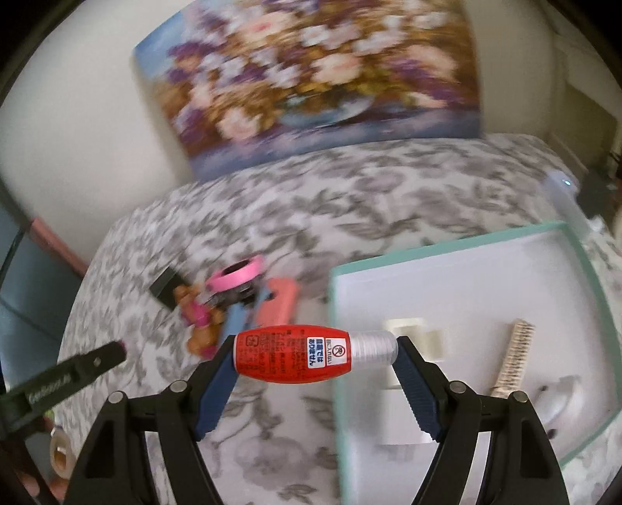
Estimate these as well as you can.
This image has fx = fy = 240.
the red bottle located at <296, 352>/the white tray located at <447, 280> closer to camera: red bottle
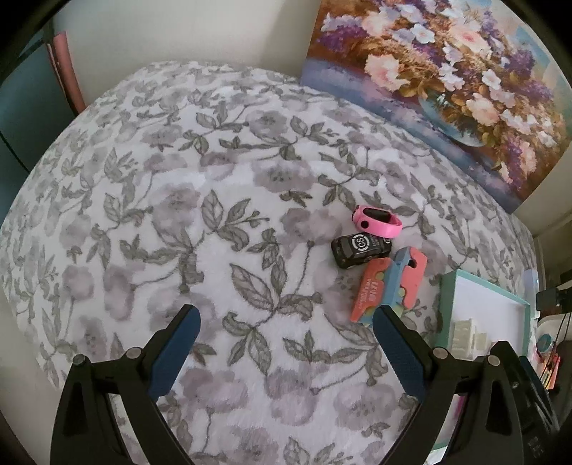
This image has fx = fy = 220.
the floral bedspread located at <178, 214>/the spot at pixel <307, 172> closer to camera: floral bedspread located at <178, 214>
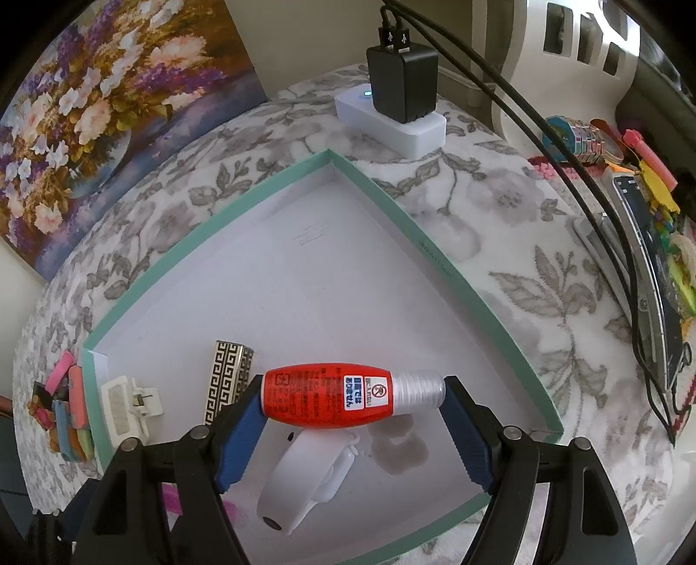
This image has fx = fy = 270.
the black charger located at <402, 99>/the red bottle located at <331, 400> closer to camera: red bottle
